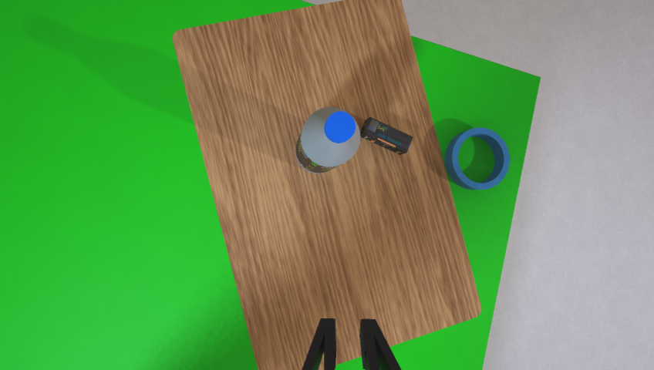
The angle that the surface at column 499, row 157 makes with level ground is 90°.
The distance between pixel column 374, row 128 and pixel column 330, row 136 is 7.3 in.
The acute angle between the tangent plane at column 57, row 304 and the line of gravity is 90°.
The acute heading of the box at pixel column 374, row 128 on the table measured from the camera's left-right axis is 23°.
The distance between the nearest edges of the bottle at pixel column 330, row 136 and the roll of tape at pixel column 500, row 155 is 6.6 in.
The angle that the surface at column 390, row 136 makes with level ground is 0°.
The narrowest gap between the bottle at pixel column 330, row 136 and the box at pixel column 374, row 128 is 1.3 in.
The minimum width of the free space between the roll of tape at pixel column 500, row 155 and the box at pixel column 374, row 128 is 2.7 in.
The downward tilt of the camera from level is 81°.
